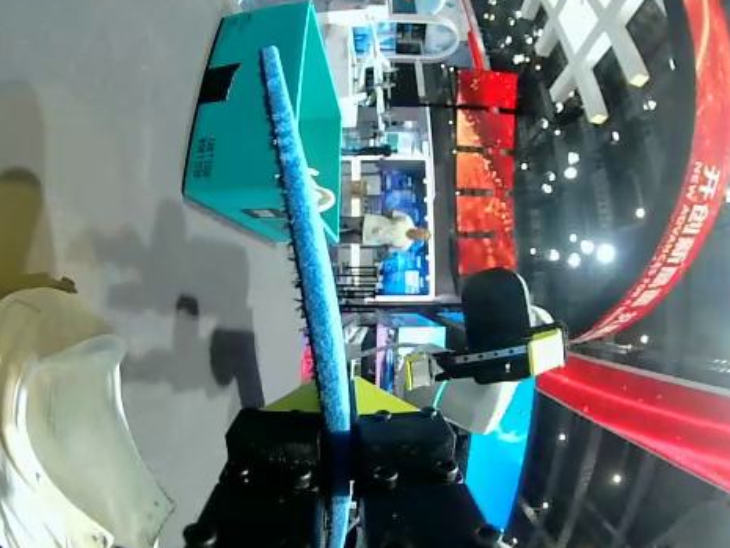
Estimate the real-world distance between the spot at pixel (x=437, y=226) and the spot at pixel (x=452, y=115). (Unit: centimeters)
241.9
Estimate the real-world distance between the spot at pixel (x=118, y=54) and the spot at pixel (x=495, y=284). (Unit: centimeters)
42.5
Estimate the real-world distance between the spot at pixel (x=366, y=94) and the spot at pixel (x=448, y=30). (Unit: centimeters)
204.9
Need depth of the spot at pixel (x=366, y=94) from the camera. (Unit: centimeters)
549.2
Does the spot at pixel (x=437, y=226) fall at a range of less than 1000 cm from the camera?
yes
